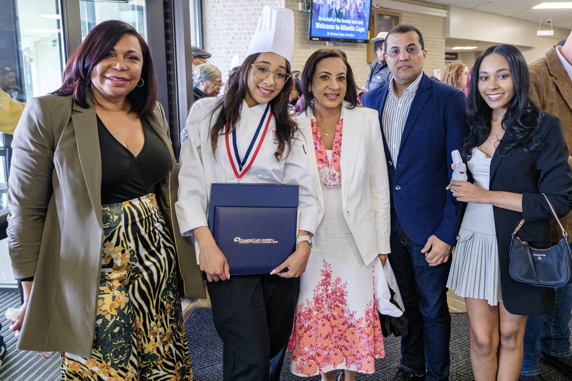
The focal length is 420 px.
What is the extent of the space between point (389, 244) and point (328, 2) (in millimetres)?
6667

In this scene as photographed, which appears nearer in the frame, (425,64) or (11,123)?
(11,123)

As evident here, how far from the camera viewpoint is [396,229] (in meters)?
2.20

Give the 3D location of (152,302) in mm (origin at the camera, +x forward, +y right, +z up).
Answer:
(1629, -524, -438)

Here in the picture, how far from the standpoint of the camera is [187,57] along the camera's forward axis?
2934 mm

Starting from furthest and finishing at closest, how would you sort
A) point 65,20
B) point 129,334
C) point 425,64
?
1. point 425,64
2. point 65,20
3. point 129,334

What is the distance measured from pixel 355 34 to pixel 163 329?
25.6ft

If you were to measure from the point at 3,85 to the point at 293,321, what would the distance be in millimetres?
1753

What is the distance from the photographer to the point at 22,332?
4.54 ft

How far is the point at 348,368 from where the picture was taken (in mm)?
2059

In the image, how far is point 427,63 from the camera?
34.1 ft

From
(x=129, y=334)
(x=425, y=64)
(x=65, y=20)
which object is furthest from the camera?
(x=425, y=64)

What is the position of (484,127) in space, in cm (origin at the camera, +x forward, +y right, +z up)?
(192, 92, 29)

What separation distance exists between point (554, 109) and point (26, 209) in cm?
243

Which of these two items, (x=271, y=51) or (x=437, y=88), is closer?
(x=271, y=51)

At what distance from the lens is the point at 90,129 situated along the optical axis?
146 cm

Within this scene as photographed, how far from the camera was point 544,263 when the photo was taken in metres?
1.74

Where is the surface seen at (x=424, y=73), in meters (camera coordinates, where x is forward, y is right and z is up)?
(2.26, 0.76, 0.64)

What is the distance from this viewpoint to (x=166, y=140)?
5.86 feet

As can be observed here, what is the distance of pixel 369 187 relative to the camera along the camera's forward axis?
2039mm

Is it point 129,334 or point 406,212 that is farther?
point 406,212

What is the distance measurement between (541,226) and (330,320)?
41.0 inches

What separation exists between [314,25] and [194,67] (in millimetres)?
3981
